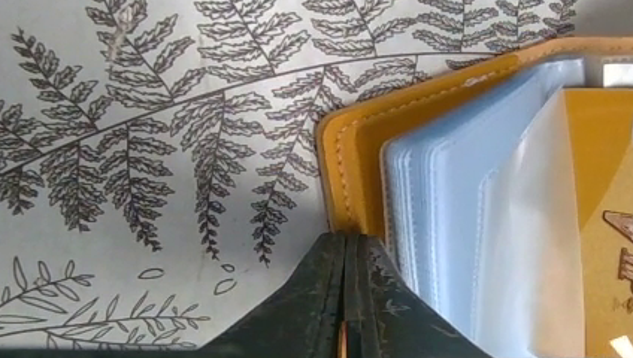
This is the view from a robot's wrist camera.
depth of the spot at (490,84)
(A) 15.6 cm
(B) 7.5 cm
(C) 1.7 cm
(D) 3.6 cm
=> (A)
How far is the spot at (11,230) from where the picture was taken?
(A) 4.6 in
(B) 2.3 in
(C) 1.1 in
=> (A)
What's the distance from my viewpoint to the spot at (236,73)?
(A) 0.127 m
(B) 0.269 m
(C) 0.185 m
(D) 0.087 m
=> (A)
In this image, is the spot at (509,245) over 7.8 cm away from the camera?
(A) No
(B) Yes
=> (B)
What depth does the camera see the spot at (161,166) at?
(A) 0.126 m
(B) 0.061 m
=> (A)
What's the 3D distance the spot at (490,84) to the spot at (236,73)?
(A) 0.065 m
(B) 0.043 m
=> (A)
